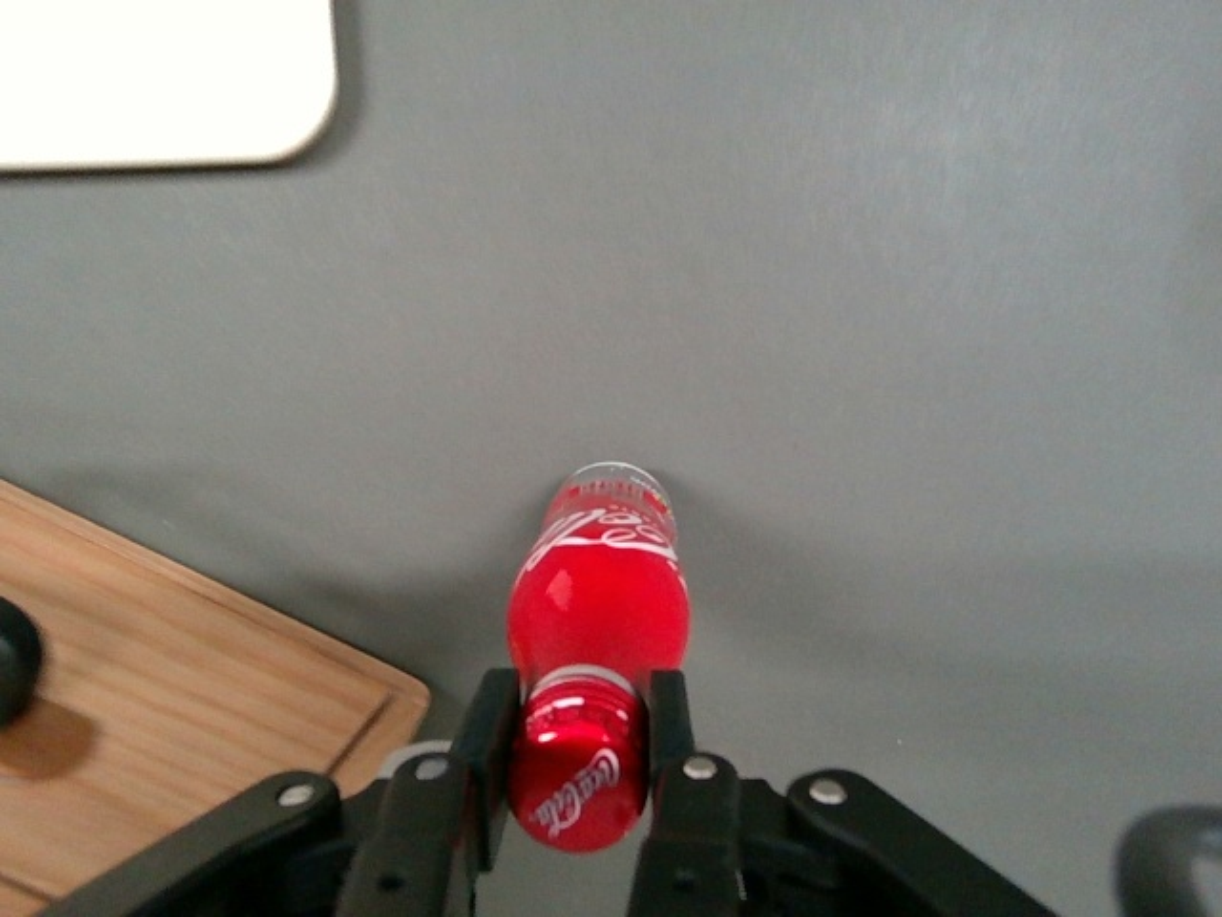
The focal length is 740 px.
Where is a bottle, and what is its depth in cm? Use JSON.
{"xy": [600, 612], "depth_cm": 18.7}
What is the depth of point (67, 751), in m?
0.21
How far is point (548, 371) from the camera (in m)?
0.33
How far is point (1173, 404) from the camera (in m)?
0.33
